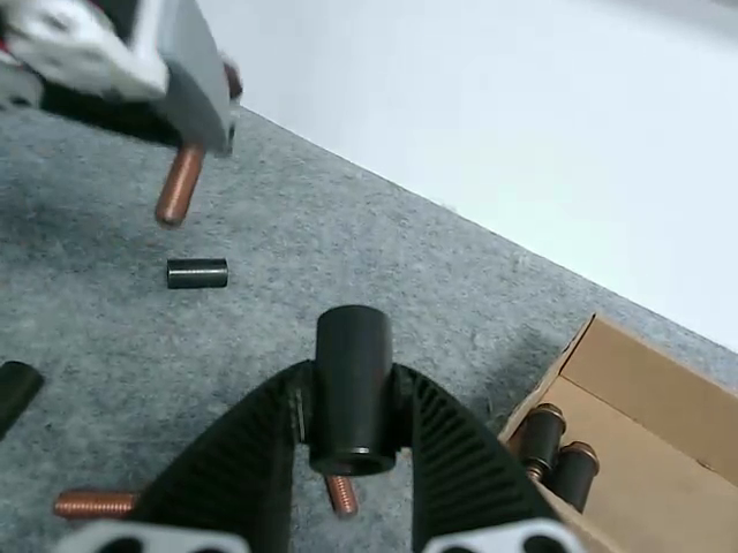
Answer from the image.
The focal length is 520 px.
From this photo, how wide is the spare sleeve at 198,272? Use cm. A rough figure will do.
Roughly 2 cm
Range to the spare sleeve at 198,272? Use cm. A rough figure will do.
Roughly 31 cm
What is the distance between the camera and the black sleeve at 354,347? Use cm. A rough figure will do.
Roughly 13 cm
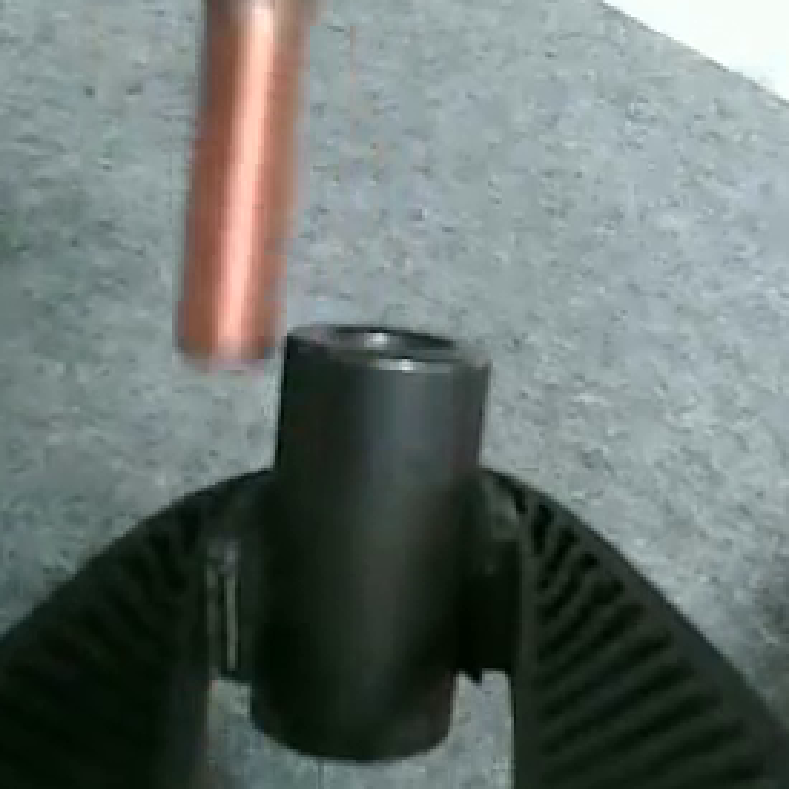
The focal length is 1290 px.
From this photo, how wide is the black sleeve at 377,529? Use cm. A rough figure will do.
Roughly 2 cm
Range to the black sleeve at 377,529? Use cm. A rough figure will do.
Roughly 11 cm
